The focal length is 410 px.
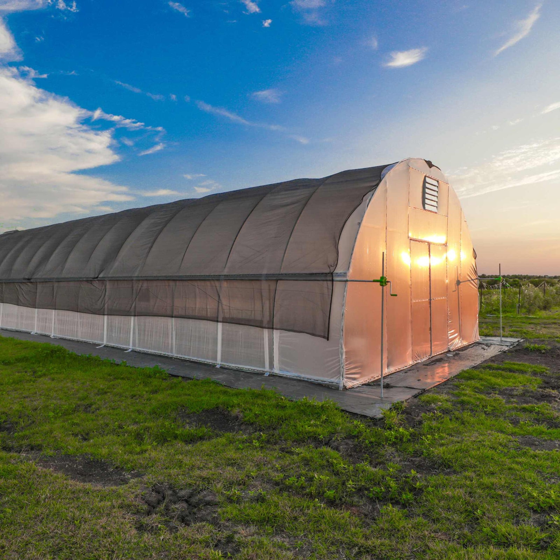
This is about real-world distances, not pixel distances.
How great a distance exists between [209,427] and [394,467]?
276 centimetres

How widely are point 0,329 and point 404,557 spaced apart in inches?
767

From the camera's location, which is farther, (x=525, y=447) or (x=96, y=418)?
(x=96, y=418)

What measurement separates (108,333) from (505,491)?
1179 centimetres

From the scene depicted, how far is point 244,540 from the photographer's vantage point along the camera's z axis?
3.49m

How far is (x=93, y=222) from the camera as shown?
17.8 metres

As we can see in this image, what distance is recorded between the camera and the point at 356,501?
13.5 ft

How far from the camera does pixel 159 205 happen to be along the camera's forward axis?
15.4 meters

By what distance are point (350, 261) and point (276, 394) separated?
2.95 metres

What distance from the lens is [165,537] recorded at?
355 cm

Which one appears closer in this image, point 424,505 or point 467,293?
point 424,505

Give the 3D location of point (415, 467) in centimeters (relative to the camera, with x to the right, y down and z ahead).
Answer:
(161, 221, 482)

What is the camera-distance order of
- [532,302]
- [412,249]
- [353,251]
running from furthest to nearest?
1. [532,302]
2. [412,249]
3. [353,251]

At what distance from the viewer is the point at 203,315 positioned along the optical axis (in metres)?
10.4

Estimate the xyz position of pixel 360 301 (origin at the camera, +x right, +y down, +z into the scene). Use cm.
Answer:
(167, 45, 845)

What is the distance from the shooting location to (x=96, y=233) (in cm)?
1625

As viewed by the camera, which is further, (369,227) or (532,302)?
(532,302)

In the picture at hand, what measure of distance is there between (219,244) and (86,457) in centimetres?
665

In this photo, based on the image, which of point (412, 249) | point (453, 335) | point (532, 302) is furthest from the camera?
point (532, 302)

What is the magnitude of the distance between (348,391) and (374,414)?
1.39 metres

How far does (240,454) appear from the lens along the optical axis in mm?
5105

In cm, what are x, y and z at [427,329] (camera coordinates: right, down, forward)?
(397, 133, 1094)

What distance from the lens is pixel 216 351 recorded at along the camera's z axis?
33.2 feet
